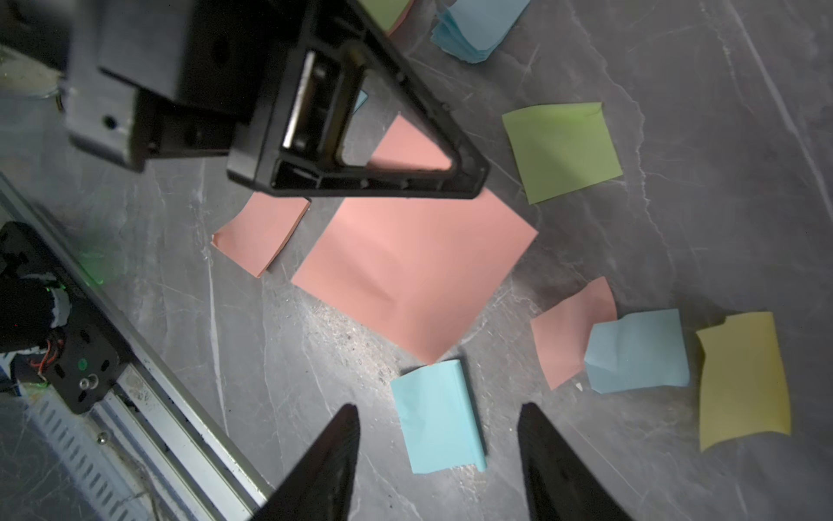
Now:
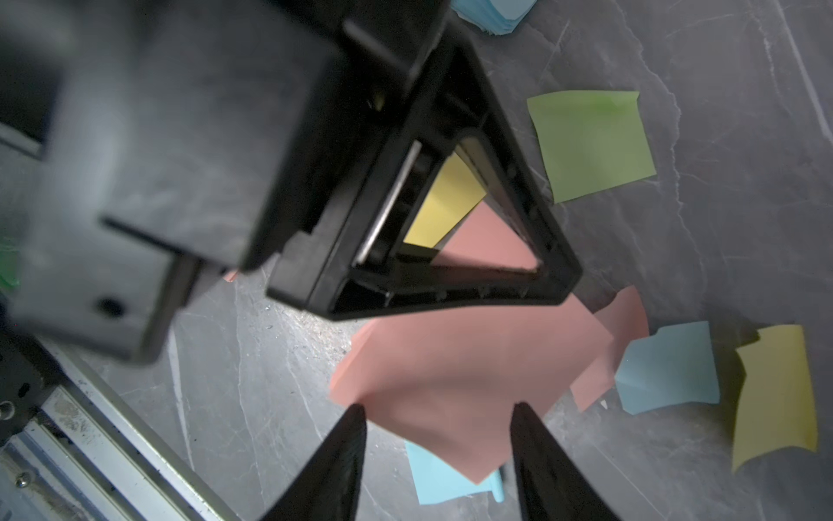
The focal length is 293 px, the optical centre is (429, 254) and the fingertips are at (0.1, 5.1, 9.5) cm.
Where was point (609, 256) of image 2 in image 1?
[580, 251]
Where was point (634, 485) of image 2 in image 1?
[610, 464]
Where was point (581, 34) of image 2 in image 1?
[549, 55]
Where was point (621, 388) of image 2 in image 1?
[589, 368]
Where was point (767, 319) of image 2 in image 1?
[738, 307]
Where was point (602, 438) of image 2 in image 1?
[578, 418]
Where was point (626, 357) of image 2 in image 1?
[592, 340]
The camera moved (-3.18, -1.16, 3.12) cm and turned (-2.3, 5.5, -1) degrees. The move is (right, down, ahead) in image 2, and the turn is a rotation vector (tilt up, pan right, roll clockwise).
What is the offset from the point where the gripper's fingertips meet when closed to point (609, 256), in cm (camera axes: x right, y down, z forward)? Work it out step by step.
Same point in image 1: (580, 251)
Lens distortion: small
Without the rotation = (580, 251) rotated by (2.3, -5.5, 1) degrees = (546, 242)
Parallax in x = 546 − 609 = -63 px
Pixels from centre = 546 − 429 = 117 px
Depth = (focal length × move right − pixels from centre × move ahead) / parallax = (293 × (-3.18) − 117 × 3.12) / (-63) = (-931.74 − 365.04) / (-63) = -1296.78 / (-63) = 20.6 cm
Right of the camera = (x − centre x) × depth / focal length = (609 − 429) × 20.6 / 293 = 12.7 cm
Down from the camera = (y − centre y) × depth / focal length = (256 − 254) × 20.6 / 293 = 0.1 cm
Offset = (right, down, depth) − fingertips = (12.7, 0.1, 20.6) − (0.1, 5.1, 9.5) = (12.6, -5.0, 11.1) cm
Between the fingers? no
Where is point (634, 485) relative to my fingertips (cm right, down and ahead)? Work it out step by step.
Same point in image 1: (610, 464)
Lens distortion: small
Without the rotation = (610, 464) rotated by (2.3, -5.5, 1) degrees = (566, 439)
Parallax in x = 566 − 634 = -68 px
Pixels from centre = 566 − 429 = 137 px
Depth = (focal length × move right − pixels from centre × move ahead) / parallax = (293 × (-3.18) − 137 × 3.12) / (-68) = (-931.74 − 427.44) / (-68) = -1359.18 / (-68) = 20.0 cm
Right of the camera ≈ 14.0 cm
Down from the camera ≈ 14.8 cm
Offset = (right, down, depth) − fingertips = (14.0, 14.8, 20.0) − (0.1, 5.1, 9.5) = (13.9, 9.7, 10.5) cm
Between the fingers? no
